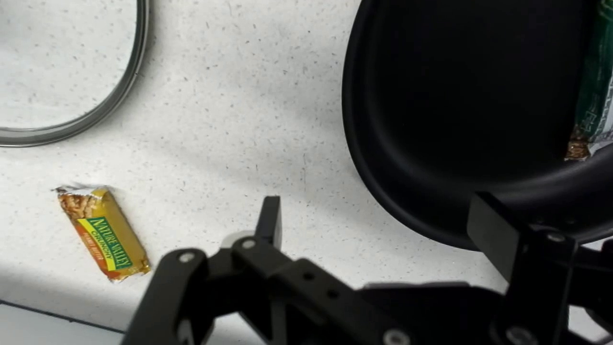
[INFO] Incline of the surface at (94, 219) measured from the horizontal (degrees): 8°
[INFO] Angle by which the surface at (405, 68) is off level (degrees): 5°
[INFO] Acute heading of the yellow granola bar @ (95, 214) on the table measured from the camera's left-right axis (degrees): 84°
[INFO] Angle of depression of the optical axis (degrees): 55°
